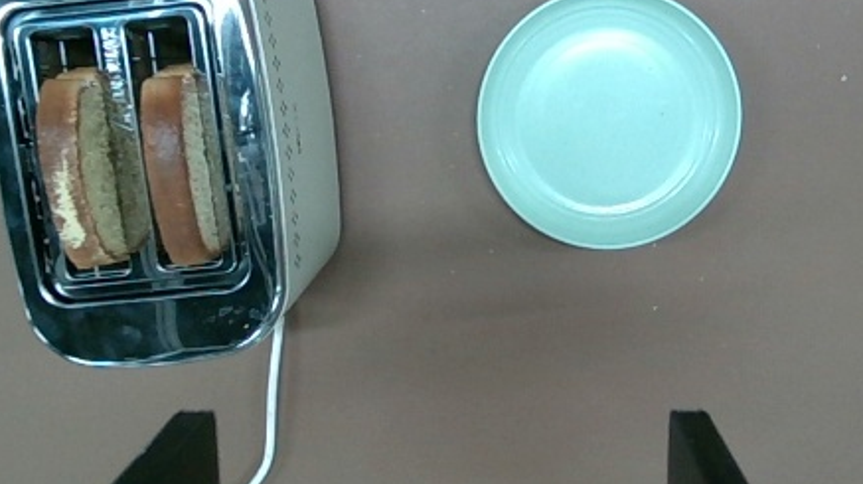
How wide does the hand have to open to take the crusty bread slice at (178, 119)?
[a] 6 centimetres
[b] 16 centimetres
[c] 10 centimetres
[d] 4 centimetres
d
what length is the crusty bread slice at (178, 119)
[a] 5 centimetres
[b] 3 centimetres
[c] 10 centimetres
c
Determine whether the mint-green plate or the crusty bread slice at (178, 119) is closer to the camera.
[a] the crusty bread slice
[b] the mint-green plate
a
